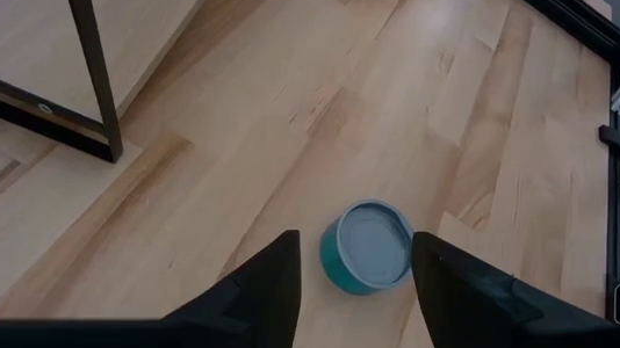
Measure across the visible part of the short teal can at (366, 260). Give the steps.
Real size ≈ 6.9 cm
Edges: (366, 200), (366, 294)
Size in the image = 294 - 200 = 94 px
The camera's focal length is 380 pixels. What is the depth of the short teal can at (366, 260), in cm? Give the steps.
Distance from the camera = focal length · real size / size in the image = 380 · 6.9 / 94 = 27.9 cm
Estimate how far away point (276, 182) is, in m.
0.297
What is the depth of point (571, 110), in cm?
49.9
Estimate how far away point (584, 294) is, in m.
0.369
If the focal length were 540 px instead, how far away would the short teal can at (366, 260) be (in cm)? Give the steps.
Distance from the camera = focal length · real size / size in the image = 540 · 6.9 / 94 = 39.6 cm
